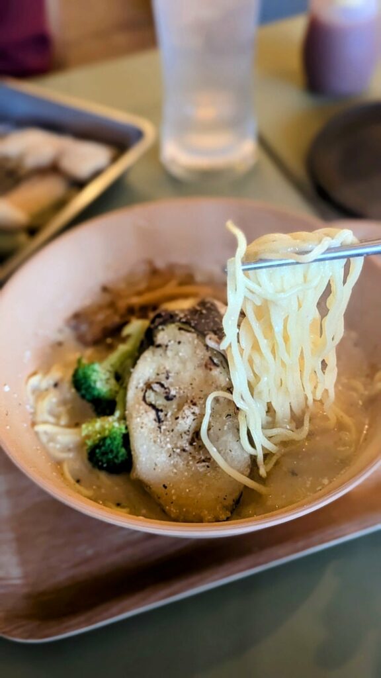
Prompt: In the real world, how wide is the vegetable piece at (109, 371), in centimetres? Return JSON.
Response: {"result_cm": 2.7}

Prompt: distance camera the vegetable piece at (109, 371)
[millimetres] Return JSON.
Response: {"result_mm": 463}

